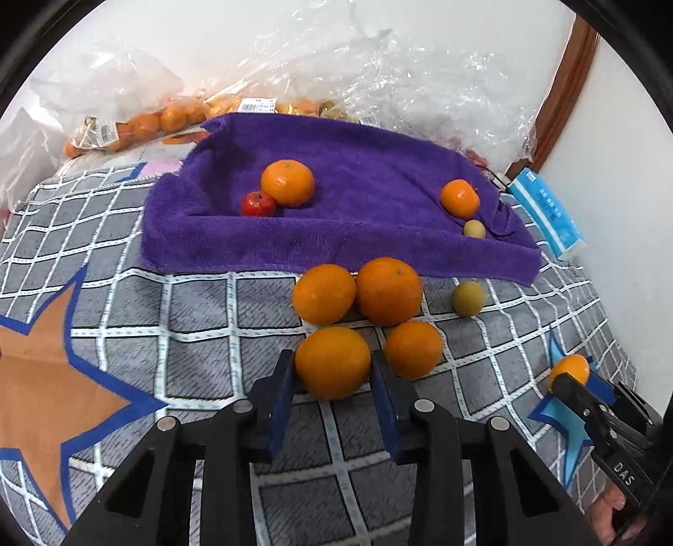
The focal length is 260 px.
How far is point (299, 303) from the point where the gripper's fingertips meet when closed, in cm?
3.3

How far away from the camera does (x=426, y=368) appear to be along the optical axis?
12.8 centimetres

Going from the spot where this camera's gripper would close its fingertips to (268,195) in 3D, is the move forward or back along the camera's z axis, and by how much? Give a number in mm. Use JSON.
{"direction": "forward", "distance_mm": 42}

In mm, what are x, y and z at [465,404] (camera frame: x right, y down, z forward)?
(83, 70, 135)

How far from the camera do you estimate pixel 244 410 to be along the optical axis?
0.234ft

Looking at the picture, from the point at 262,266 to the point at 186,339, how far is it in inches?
2.47

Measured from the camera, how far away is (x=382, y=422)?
0.083 metres

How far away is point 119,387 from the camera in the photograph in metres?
0.091

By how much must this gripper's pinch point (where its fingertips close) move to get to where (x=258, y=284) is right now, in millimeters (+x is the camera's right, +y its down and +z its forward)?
(-44, -39, 21)

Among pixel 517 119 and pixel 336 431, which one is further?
pixel 517 119

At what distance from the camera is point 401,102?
276mm

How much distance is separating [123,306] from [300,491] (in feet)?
0.446

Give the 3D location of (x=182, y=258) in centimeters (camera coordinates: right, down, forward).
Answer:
(-8.8, -2.0, 13.5)

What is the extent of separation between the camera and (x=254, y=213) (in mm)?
166

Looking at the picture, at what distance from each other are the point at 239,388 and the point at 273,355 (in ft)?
0.082

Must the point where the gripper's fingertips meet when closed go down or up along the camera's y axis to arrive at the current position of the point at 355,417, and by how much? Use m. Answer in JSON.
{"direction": "down", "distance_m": 0.028}

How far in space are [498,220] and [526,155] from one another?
1.071 feet

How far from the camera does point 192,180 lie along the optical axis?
141 millimetres

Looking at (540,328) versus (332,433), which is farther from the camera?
(540,328)

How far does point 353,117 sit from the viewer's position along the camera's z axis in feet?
0.965

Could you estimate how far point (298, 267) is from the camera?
0.158 metres

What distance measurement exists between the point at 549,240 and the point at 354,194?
32.9cm

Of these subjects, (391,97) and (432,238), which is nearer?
(432,238)

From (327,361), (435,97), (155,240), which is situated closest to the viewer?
(327,361)

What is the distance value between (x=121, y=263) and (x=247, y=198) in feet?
0.328

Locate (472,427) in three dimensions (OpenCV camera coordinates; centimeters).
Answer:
(4.5, 4.4, 6.6)

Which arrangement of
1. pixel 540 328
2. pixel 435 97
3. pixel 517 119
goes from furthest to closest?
pixel 517 119 → pixel 435 97 → pixel 540 328
